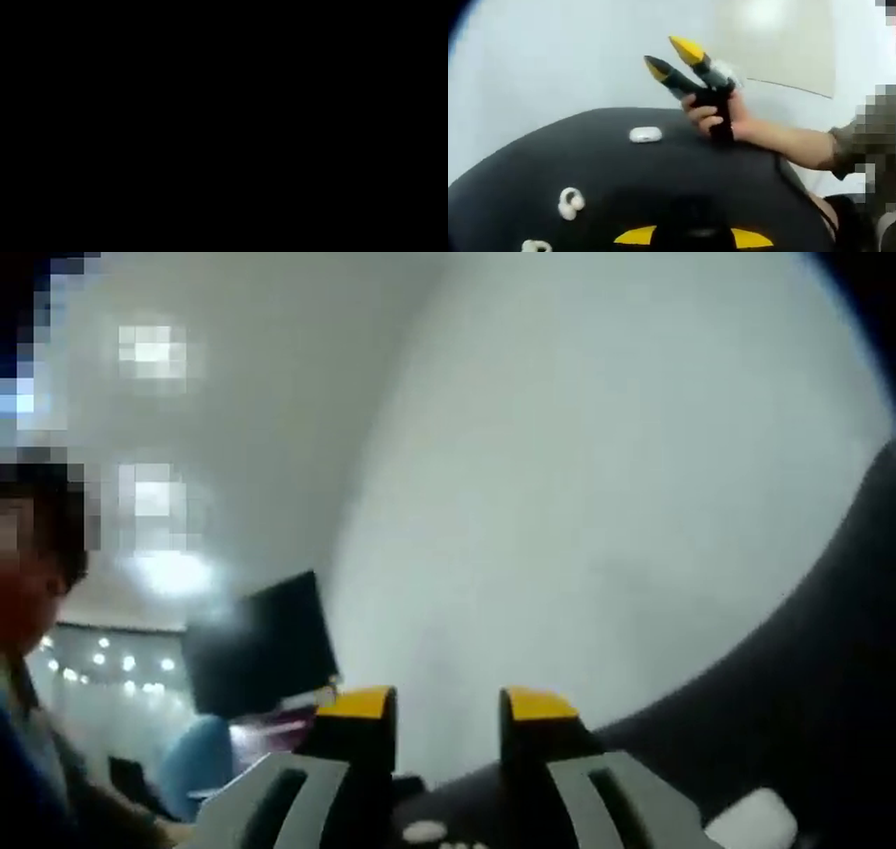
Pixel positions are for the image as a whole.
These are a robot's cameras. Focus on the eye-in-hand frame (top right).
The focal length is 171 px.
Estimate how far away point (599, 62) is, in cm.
62.2
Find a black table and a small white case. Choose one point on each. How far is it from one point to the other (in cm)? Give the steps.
Black table: at (696, 170), depth ≈ 21.5 cm
Small white case: at (646, 136), depth ≈ 29.5 cm
Gap in the image plane ≈ 10.1 cm
Depth gap = 29.5 − 21.5 = 8.0 cm
Total distance = √(gap in the image plane² + depth gap²) = √(10.1² + 8.0²) = 12.9 cm
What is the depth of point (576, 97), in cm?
55.6
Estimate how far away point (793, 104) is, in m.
0.618
